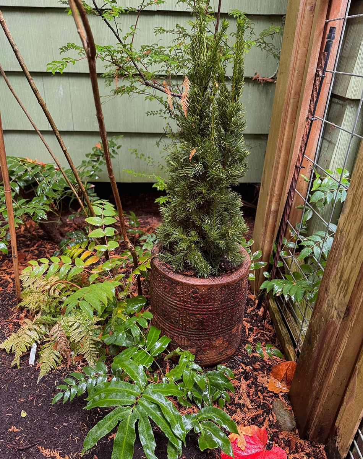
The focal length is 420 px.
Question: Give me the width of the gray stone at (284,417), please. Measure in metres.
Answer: About 0.057 m

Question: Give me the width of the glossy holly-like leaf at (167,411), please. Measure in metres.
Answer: About 0.041 m

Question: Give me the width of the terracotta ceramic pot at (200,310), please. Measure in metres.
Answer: About 0.385 m

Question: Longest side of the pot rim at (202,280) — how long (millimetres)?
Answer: About 332 mm

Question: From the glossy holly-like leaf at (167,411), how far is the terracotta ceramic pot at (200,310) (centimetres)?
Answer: About 34.6 cm

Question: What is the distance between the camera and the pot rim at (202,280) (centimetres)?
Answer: About 141.0 cm

